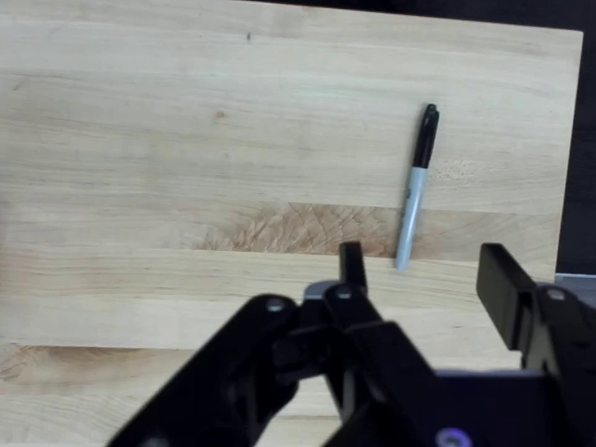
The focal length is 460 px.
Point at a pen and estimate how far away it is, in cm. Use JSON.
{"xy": [427, 132], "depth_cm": 36.0}
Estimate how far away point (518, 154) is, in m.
0.38
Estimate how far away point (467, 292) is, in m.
0.39
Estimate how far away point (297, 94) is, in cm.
35.6
